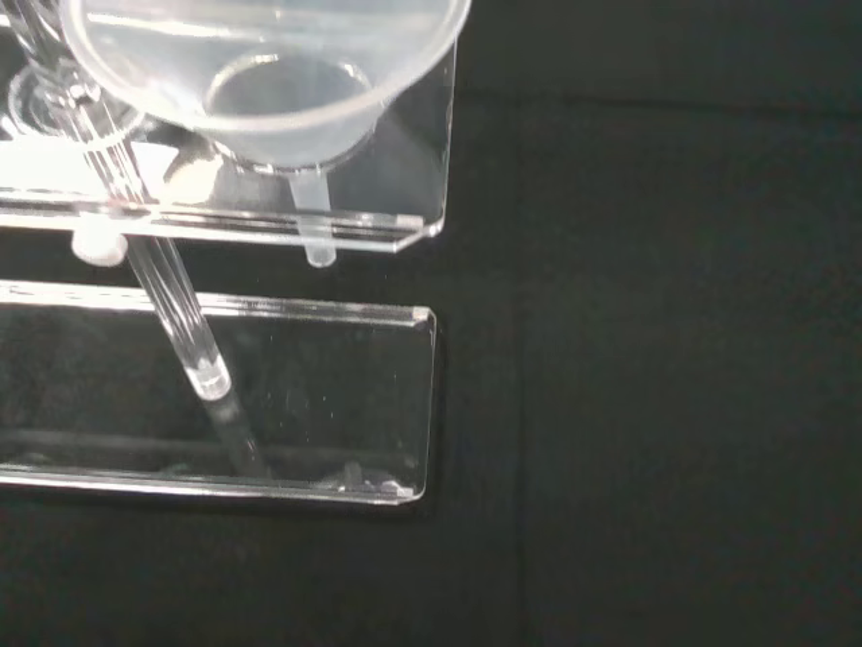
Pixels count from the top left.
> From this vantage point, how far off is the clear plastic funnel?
0.223 metres
